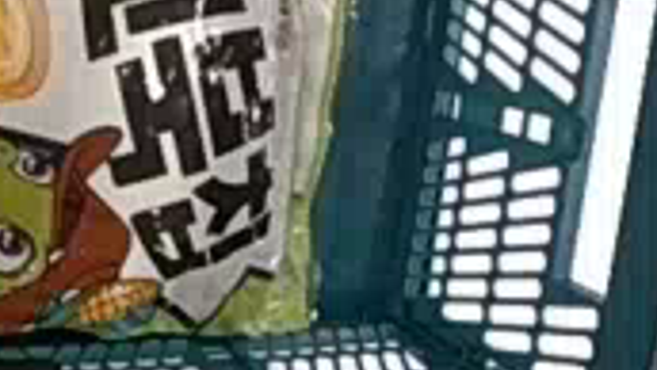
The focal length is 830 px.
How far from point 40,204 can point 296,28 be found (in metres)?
0.099

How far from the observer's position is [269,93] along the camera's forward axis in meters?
0.269

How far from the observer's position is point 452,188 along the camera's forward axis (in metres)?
0.304

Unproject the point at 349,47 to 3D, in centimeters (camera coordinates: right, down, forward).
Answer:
(0.8, -5.1, 30.6)

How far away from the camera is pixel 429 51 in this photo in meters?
0.317

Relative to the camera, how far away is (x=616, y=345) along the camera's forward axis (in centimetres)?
23.2

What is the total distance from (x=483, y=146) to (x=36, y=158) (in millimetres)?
147

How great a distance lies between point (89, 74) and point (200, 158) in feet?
0.140

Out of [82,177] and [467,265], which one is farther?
[467,265]

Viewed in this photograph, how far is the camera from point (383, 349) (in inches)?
12.24

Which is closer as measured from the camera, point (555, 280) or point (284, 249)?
point (555, 280)

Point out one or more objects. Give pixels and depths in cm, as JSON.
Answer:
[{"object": "snack bag", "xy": [196, 93], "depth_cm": 25.3}]

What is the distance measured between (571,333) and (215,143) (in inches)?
4.86

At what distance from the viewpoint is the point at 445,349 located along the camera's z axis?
30.7cm

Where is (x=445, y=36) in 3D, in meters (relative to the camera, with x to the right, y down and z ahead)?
(0.044, -0.057, 0.311)

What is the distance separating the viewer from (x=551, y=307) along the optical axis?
0.836 feet

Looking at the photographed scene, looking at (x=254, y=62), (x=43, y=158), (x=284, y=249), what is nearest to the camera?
(x=43, y=158)

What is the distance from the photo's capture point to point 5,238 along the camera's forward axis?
23.4cm
